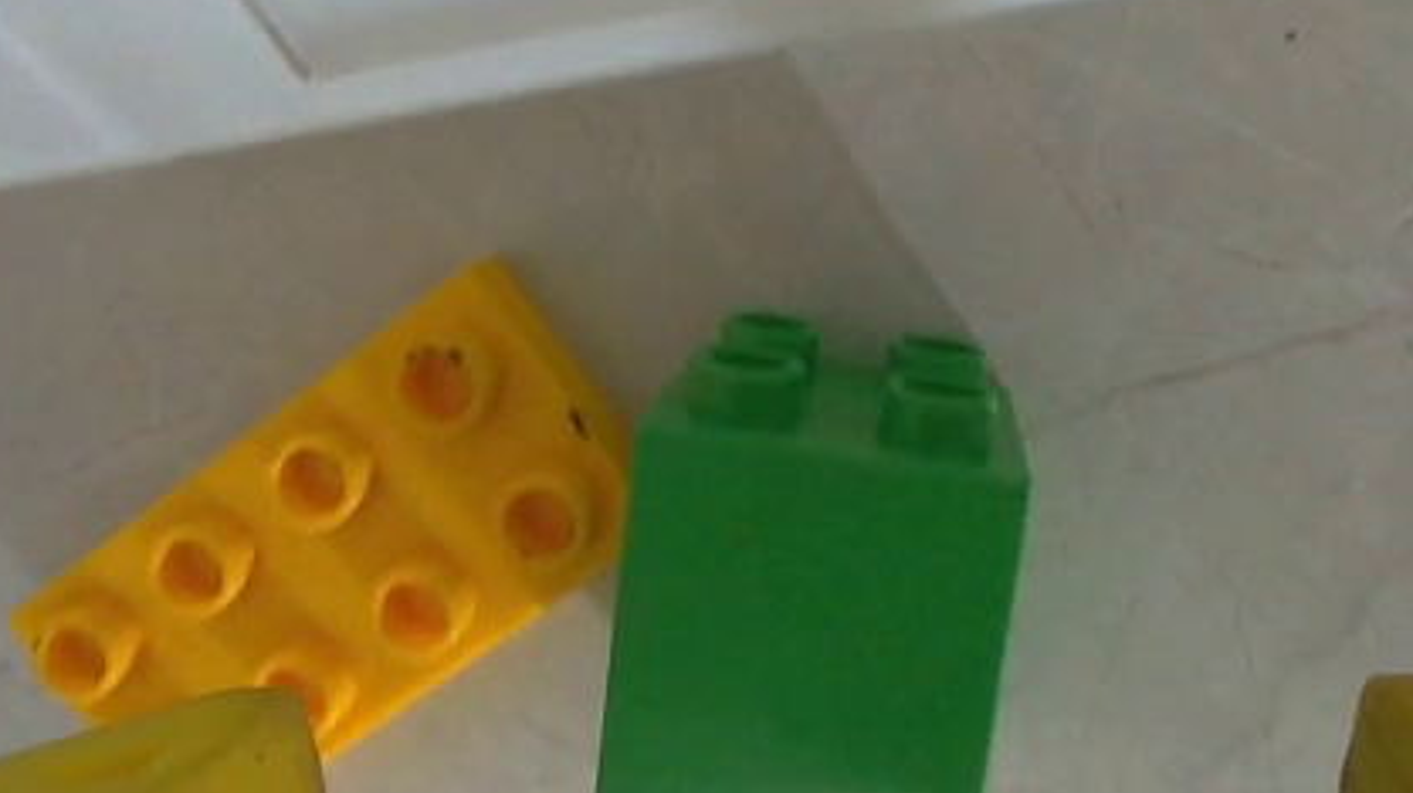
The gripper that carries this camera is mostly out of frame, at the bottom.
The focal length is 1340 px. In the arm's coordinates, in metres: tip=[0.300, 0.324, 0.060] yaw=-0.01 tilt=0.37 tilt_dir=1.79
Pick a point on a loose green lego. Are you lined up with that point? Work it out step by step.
Loose green lego: at (818, 625)
Where the gripper would land: (842, 679)
Offset right in the image ≈ -0.002 m
Offset up in the image ≈ 0.004 m
Image right, in the arm's axes = (cos(yaw), sin(yaw)) = (cos(-0.01), sin(-0.01)) = (1.000, -0.010)
Image up, in the arm's axes = (-sin(yaw), cos(yaw)) = (0.010, 1.000)
Move = offset right · image right + offset up · image up = -0.002 · (1.000, -0.010) + 0.004 · (0.010, 1.000) = (-0.002, 0.004) m
Target = tip + move = (0.300, 0.324) + (-0.002, 0.004) = (0.298, 0.328) m
Distance to move = √((-0.002)² + 0.004²) = 0.004 m
Lined up (within 0.02 m)? 0.004 < 0.02, so yes
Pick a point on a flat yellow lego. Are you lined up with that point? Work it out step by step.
Flat yellow lego: at (333, 537)
Where the gripper would land: (842, 679)
Offset right in the image ≈ -0.051 m
Offset up in the image ≈ 0.004 m
Image right, in the arm's axes = (cos(yaw), sin(yaw)) = (cos(-0.01), sin(-0.01)) = (1.000, -0.010)
Image up, in the arm's axes = (-sin(yaw), cos(yaw)) = (0.010, 1.000)
Move = offset right · image right + offset up · image up = -0.051 · (1.000, -0.010) + 0.004 · (0.010, 1.000) = (-0.051, 0.005) m
Target = tip + move = (0.300, 0.324) + (-0.051, 0.005) = (0.249, 0.329) m
Distance to move = √((-0.051)² + 0.005²) = 0.051 m
Lined up (within 0.02 m)? 0.051 ≥ 0.02, so no
